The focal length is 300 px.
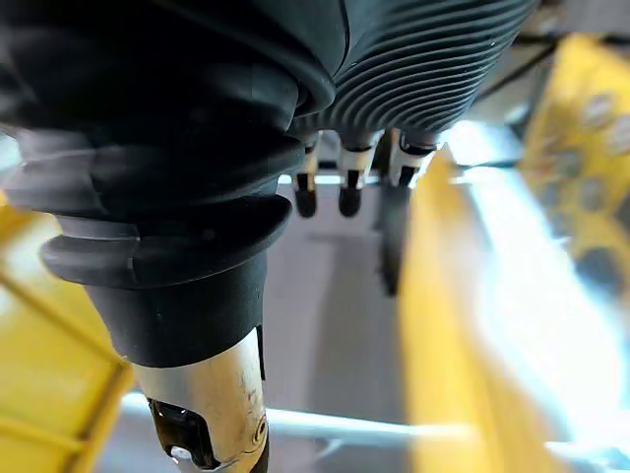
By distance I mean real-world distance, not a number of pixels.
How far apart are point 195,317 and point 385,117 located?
9.1 cm

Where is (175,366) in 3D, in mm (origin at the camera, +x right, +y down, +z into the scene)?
(-32, 29, 73)

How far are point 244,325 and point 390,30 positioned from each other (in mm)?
81

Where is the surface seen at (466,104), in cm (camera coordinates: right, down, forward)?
(5.5, -5.0, 10.2)

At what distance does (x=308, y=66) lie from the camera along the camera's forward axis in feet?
0.190

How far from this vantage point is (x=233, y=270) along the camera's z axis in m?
0.071

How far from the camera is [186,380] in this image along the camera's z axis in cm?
7.5

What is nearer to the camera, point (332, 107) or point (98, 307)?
point (98, 307)

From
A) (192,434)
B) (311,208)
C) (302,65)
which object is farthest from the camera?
(311,208)

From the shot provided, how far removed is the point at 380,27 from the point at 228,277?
2.65 inches

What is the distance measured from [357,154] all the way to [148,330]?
11.7cm

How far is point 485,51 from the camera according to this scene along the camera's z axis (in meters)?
0.081

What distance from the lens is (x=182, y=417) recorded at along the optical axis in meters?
0.079

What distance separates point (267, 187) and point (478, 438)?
20.8cm

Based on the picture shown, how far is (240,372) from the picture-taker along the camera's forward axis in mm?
82

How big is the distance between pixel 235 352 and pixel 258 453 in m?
0.050

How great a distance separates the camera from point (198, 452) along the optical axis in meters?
0.083

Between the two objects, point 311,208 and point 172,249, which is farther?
point 311,208

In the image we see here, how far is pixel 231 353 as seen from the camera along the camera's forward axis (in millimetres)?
79

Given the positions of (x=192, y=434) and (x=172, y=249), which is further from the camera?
(x=192, y=434)

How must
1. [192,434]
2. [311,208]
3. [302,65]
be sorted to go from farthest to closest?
[311,208]
[192,434]
[302,65]

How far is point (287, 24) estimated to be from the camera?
50mm

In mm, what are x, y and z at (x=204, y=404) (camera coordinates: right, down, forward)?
(-27, 41, 79)
